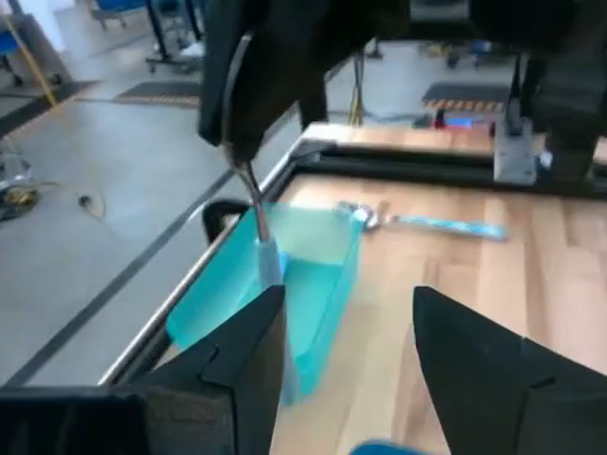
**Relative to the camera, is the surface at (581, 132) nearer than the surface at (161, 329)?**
No

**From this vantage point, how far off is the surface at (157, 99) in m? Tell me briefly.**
About 3.65 m.

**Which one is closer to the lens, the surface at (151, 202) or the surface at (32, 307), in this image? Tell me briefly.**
It looks like the surface at (32, 307) is nearer.

